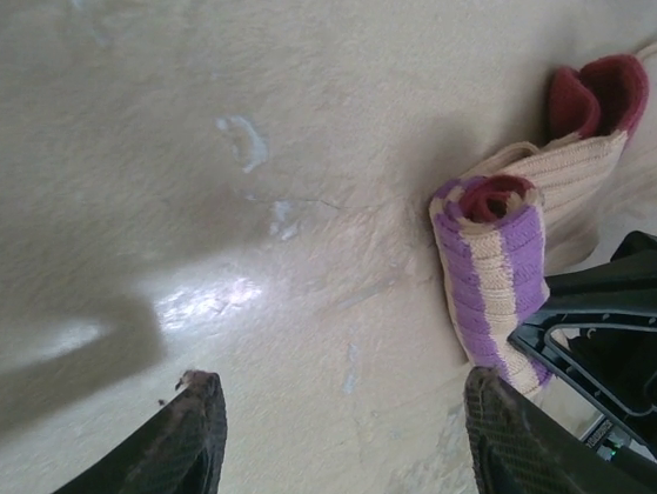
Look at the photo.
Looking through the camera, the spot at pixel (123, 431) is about 10.5cm away.
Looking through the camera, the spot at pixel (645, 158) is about 26.6cm away.
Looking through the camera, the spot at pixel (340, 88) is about 11.6cm away.
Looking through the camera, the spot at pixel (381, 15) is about 11.7cm away.
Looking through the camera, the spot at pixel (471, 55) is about 14.4cm away.
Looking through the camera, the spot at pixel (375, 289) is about 14.7cm away.
